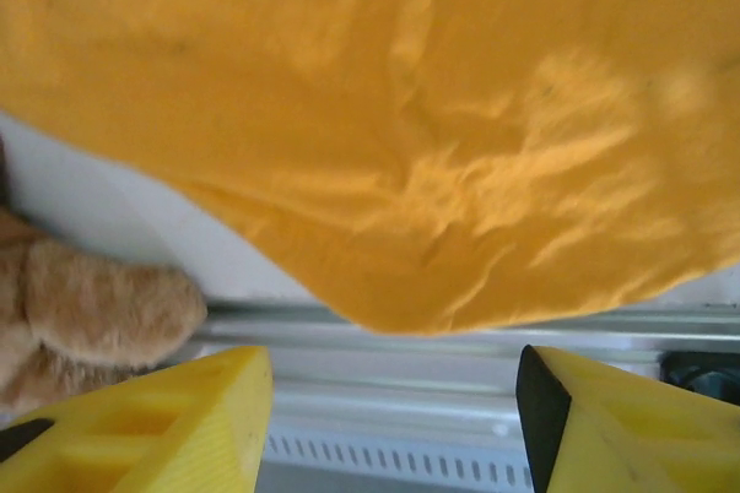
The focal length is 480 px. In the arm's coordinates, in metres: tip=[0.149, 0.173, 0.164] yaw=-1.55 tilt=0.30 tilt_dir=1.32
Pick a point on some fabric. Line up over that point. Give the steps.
Fabric: pixel (486, 115)
Going straight down, the gripper lands at: (483, 163)
Offset right in the image ~ -0.001 m
Offset up in the image ~ 0.021 m
Image right, in the arm's axes = (cos(yaw), sin(yaw)) = (cos(-1.55), sin(-1.55)) = (0.021, -1.000)
Image up, in the arm's axes = (-sin(yaw), cos(yaw)) = (1.000, 0.021)
Move = offset right * image right + offset up * image up = -0.001 * (0.021, -1.000) + 0.021 * (1.000, 0.021) = (0.021, 0.001) m
Target = tip + move = (0.149, 0.173) + (0.021, 0.001) = (0.170, 0.174) m
Distance to move = sqrt(0.021**2 + 0.001**2) = 0.021 m
Lined up already (within 0.02 m)? 0.021 >= 0.02, so no
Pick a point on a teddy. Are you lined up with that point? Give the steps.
Teddy: pixel (88, 320)
Going straight down, the gripper lands at: (483, 163)
Offset right in the image ~ -0.218 m
Offset up in the image ~ -0.107 m
Image right, in the arm's axes = (cos(yaw), sin(yaw)) = (cos(-1.55), sin(-1.55)) = (0.021, -1.000)
Image up, in the arm's axes = (-sin(yaw), cos(yaw)) = (1.000, 0.021)
Move = offset right * image right + offset up * image up = -0.218 * (0.021, -1.000) + (-0.107) * (1.000, 0.021) = (-0.112, 0.216) m
Target = tip + move = (0.149, 0.173) + (-0.112, 0.216) = (0.037, 0.389) m
Distance to move = sqrt((-0.112)**2 + 0.216**2) = 0.243 m
Lined up (within 0.02 m)? 0.243 >= 0.02, so no
